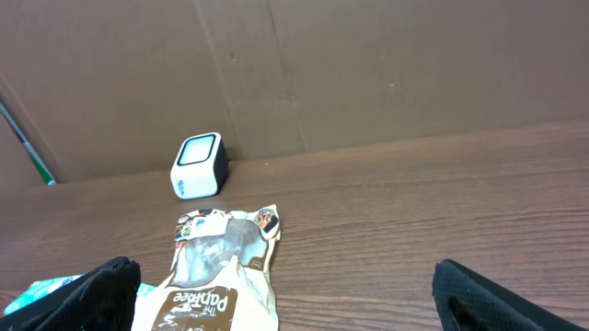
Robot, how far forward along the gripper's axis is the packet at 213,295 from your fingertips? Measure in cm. The forward distance from the fingertips along the approach axis to the packet at 213,295 is 13.7 cm.
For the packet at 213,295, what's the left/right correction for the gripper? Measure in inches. Seen from the wrist camera, the packet at 213,295 is offset from the fingertips by 3.0 in left.
